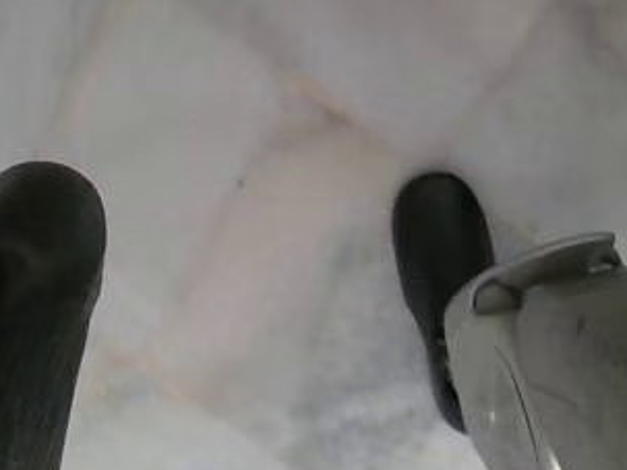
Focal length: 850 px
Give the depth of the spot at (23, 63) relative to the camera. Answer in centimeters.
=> 59.5cm
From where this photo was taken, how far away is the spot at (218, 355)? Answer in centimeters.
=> 62.0cm
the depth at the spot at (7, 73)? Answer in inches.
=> 23.5in
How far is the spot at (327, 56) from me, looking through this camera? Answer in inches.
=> 23.1in
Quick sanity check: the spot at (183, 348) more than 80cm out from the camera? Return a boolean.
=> false
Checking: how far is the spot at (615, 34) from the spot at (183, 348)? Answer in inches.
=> 14.9in
